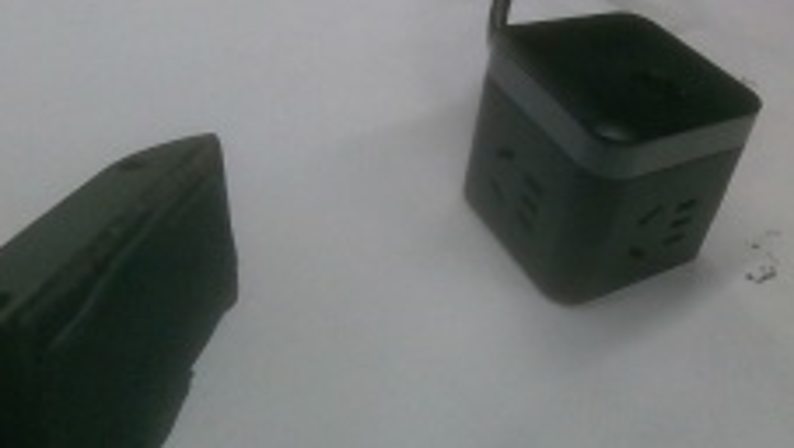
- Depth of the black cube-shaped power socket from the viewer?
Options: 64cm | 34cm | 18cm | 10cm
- 18cm
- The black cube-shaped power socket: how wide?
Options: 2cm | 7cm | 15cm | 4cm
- 7cm
